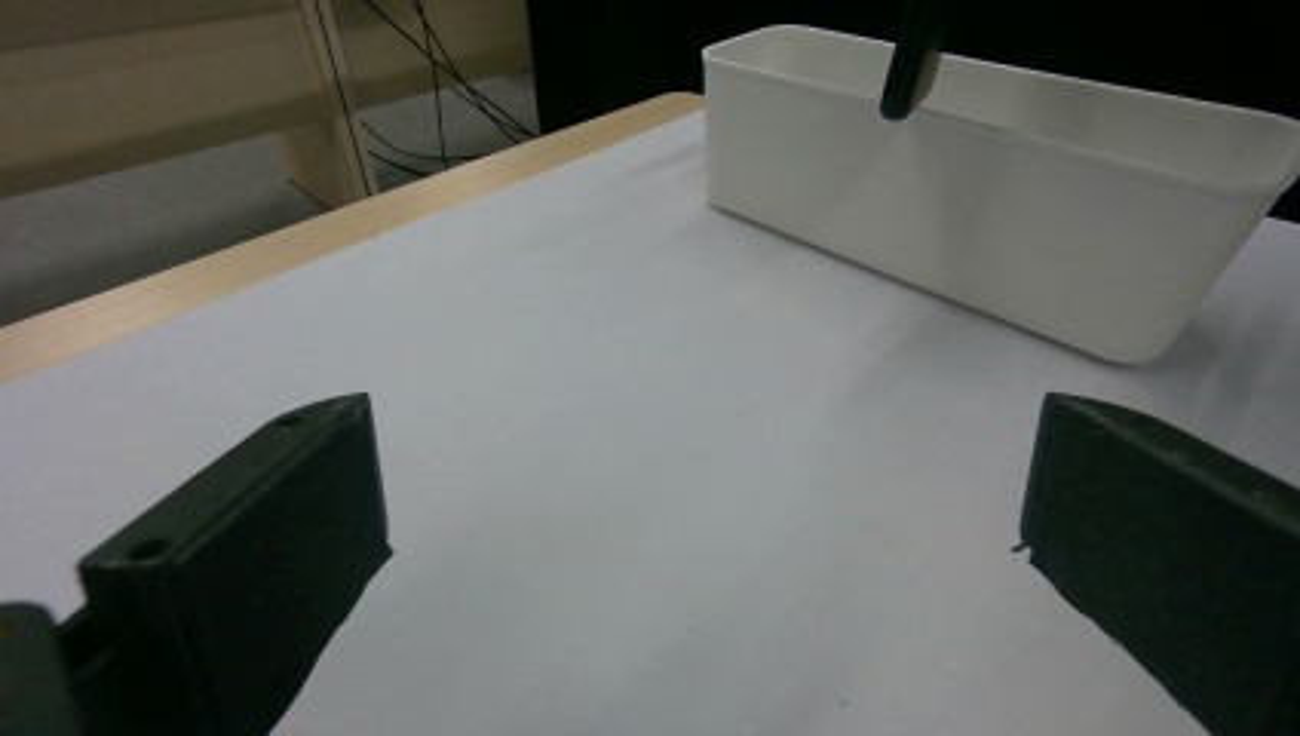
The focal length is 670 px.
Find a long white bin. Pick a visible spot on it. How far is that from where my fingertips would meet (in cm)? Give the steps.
Where the fingertips would meet: pixel (710, 406), depth ≈ 11.2 cm
Long white bin: pixel (1062, 197), depth ≈ 28.7 cm
Ahead = object depth - fingertip depth = 28.7 - 11.2 = 17.5 cm
Right of the fingertips ≈ 17.0 cm
Down from the fingertips ≈ -8.0 cm
Straight-line distance = √(ahead² + right² + down²) = √(17.5² + 17.0² + (-8.0)²) = 25.7 cm
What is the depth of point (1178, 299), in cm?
27.9
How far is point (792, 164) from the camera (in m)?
0.37
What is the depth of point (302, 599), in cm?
7.2
